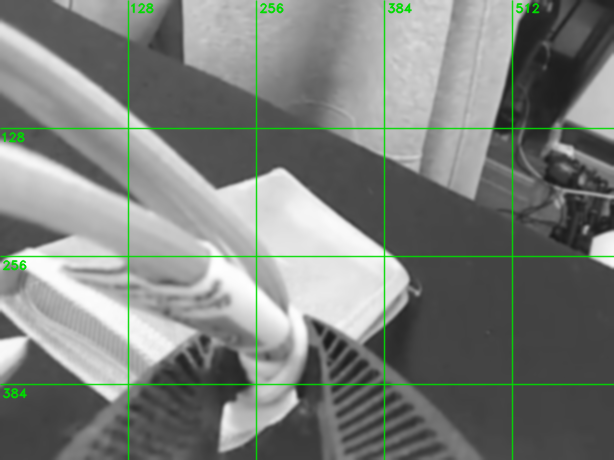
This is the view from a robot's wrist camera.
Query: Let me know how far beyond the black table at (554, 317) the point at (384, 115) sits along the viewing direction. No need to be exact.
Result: 33 cm
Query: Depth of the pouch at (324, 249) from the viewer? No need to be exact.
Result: 34 cm
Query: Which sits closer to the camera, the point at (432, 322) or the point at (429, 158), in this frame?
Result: The point at (432, 322)
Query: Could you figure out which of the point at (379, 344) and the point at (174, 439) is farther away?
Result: The point at (379, 344)
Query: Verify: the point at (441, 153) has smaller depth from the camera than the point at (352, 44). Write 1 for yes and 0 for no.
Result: 0
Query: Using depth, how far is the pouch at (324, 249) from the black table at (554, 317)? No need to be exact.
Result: 16 cm
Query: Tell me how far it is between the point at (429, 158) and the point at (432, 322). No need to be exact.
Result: 50 cm
